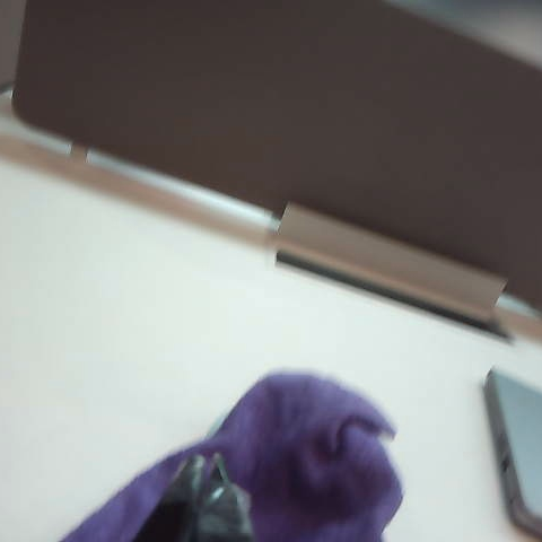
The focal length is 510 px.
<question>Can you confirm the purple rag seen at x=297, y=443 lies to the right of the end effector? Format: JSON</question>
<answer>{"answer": true}</answer>
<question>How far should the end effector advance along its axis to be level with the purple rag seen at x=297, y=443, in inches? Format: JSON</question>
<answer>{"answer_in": 7}</answer>
